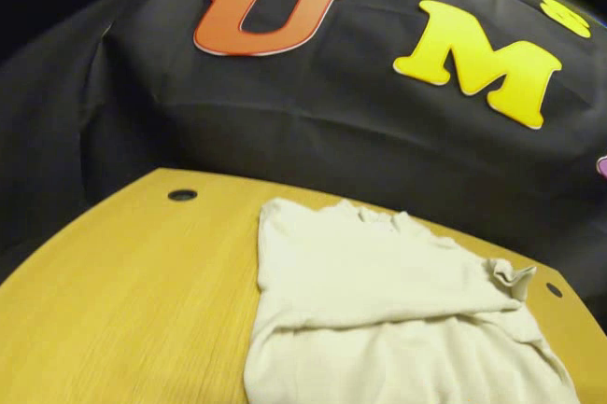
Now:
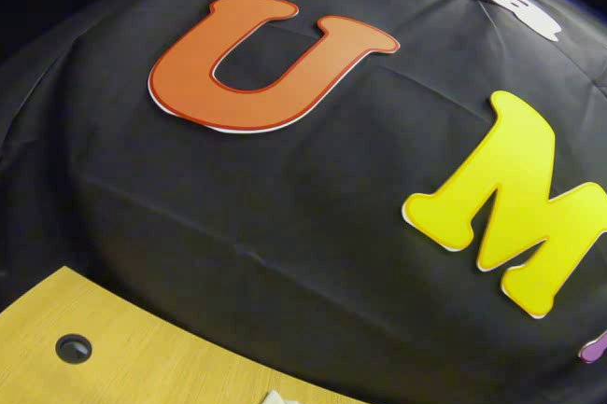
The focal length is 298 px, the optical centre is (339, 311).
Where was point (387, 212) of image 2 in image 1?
[385, 70]
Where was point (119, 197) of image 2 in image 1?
[198, 106]
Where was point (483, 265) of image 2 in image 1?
[467, 91]
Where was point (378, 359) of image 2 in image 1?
[422, 177]
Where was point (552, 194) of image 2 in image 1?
[494, 48]
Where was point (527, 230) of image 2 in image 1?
[488, 68]
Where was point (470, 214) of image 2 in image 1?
[440, 62]
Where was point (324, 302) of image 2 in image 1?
[365, 135]
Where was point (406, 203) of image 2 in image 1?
[395, 63]
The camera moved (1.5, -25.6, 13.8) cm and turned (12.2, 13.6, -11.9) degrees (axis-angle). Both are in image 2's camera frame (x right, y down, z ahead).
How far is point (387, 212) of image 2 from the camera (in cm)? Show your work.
In image 1: (385, 70)
Lens distortion: too large to triangulate
Estimated depth ≈ 35.8 cm
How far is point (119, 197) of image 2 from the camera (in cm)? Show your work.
In image 1: (198, 106)
Lens distortion: too large to triangulate
Estimated depth ≈ 30.7 cm
